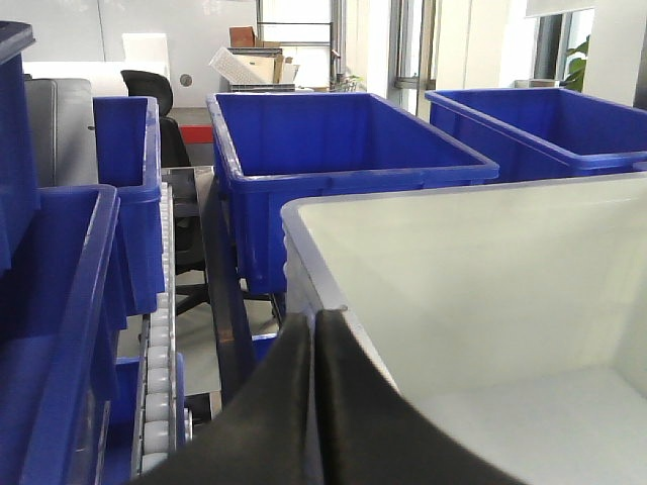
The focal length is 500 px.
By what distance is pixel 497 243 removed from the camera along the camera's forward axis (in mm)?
459

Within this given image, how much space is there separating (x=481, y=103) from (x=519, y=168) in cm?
43.3

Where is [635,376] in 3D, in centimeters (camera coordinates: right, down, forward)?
(33.7, 16.1, 52.3)

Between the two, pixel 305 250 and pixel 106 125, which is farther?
pixel 106 125

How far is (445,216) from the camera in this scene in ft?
1.436

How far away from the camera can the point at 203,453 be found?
0.214 ft

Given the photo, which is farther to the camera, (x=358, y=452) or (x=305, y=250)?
(x=305, y=250)

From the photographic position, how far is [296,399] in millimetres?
81

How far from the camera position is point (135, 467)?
0.448m

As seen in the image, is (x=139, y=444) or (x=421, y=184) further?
(x=421, y=184)

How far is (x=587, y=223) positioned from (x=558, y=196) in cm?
4.6

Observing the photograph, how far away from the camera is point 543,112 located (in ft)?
3.858

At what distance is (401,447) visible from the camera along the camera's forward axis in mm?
67

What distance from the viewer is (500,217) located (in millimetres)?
452

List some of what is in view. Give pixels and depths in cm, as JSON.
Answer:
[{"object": "roller strip", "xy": [157, 375], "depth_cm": 53.2}]

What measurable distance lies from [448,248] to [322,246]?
0.383 feet

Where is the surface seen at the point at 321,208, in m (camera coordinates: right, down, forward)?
(0.010, -0.010, 0.408)

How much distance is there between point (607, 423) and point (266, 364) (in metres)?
0.512
